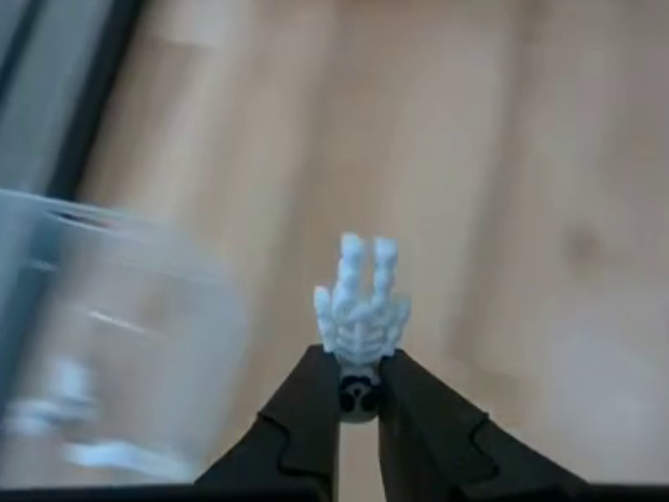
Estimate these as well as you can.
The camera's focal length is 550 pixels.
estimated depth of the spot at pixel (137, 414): 282 millimeters
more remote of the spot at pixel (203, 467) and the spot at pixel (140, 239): the spot at pixel (140, 239)
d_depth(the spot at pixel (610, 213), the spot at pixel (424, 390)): 179 millimeters
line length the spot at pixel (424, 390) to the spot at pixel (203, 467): 220 millimeters
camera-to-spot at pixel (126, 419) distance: 282 millimeters
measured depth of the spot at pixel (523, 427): 248 millimeters
